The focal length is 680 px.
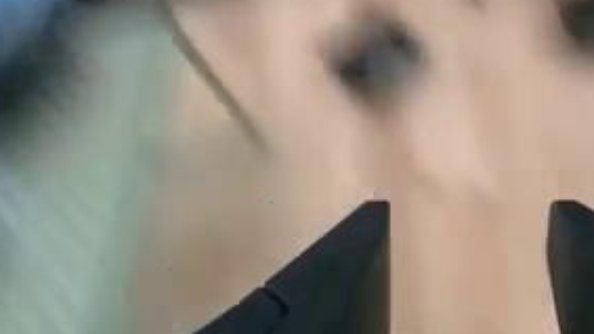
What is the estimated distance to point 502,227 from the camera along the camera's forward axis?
15.41 inches

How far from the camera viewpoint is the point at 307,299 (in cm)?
7.4

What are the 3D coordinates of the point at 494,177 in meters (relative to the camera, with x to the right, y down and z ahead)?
(0.122, 0.007, 0.411)

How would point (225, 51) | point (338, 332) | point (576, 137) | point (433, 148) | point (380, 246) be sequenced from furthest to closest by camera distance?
1. point (225, 51)
2. point (433, 148)
3. point (576, 137)
4. point (380, 246)
5. point (338, 332)

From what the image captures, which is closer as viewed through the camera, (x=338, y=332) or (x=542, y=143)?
(x=338, y=332)

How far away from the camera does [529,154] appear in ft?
1.339

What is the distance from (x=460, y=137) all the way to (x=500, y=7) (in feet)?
0.381

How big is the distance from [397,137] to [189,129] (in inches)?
6.96

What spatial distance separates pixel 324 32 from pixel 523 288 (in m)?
0.273

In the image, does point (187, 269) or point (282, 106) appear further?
point (282, 106)

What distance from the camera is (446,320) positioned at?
1.242 feet

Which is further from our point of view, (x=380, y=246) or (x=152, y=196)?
(x=152, y=196)

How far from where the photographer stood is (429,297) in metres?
0.390

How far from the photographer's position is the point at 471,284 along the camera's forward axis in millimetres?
383

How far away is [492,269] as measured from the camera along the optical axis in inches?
15.03

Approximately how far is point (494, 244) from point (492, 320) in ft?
0.148

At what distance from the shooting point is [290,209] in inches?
18.41

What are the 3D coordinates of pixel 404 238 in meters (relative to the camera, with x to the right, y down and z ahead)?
(0.066, 0.044, 0.417)

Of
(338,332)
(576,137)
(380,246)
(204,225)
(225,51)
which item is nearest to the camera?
(338,332)

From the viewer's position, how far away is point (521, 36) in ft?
1.507

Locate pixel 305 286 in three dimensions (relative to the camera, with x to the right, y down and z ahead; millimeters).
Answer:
(1, 13, 77)

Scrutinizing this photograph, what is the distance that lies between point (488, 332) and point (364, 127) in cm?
17.3

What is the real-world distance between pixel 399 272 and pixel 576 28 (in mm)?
207
